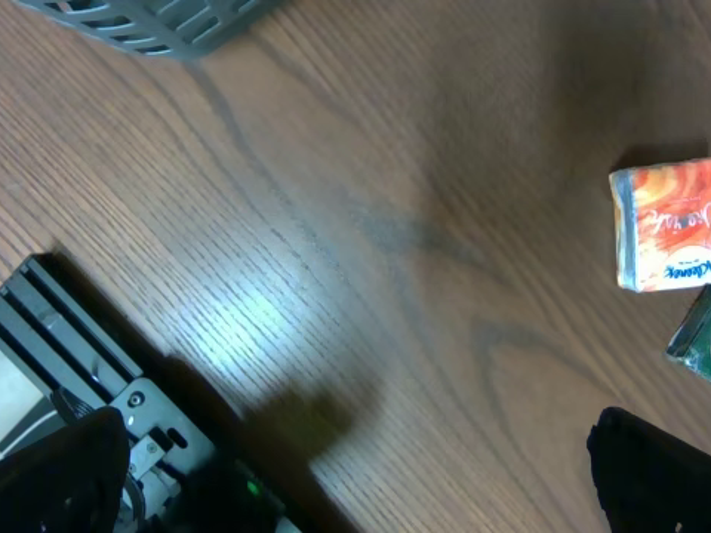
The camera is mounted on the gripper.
How far away from the viewer does the spot at (544, 369) sit? Tell me briefly. Around 12.3 inches.
depth from camera for the spot at (197, 108)
Tell me briefly. Approximately 12.2 inches.
Looking at this photo, what's the depth of the spot at (637, 42)? Tell me briefly. 11.7 inches from the camera.
Measure the straight-line distance from the spot at (197, 108) to the spot at (544, 369). Tell me briefly. Roughly 11.1 inches.
For this image, determine the depth of the spot at (559, 437). Tell me briefly. The spot at (559, 437) sits about 12.4 inches away.
How far away does the spot at (101, 390) sit from the point where this was shot? Tell me briefly. Its depth is about 11.9 inches.
The spot at (637, 42) is how far from the spot at (559, 437)? Tell me briefly. Approximately 10.1 inches.
